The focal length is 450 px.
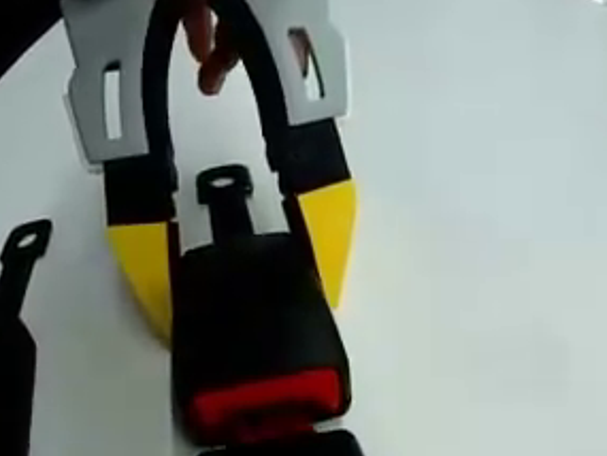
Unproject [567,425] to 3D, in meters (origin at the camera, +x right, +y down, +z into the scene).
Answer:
(0.096, 0.066, 0.129)

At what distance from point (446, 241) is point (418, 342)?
0.059 metres

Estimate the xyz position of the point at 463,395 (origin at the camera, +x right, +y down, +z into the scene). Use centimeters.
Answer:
(5.7, 5.6, 14.2)

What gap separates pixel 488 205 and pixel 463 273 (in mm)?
55

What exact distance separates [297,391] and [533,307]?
112mm

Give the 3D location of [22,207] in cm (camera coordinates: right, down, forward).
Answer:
(-17.2, -1.8, 23.9)

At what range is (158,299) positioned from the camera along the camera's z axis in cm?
14.9

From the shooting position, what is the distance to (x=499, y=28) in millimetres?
508

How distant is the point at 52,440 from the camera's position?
12.9cm

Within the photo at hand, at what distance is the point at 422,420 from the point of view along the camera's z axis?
0.445ft

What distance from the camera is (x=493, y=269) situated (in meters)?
0.188

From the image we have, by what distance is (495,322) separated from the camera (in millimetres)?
165

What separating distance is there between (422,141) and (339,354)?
0.605 ft

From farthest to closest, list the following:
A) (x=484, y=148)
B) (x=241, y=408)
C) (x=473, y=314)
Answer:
(x=484, y=148) → (x=473, y=314) → (x=241, y=408)

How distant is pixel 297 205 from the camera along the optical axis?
0.157 m

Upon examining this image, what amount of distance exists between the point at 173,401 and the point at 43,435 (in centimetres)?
5.3

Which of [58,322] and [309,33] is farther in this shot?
[58,322]

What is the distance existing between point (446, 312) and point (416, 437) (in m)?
0.056

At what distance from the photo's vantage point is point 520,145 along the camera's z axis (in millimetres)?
272

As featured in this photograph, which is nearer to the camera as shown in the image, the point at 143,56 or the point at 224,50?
the point at 143,56

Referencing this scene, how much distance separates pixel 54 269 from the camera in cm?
19.6

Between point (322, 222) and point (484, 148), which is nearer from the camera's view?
point (322, 222)

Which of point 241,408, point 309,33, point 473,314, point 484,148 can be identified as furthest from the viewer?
point 484,148
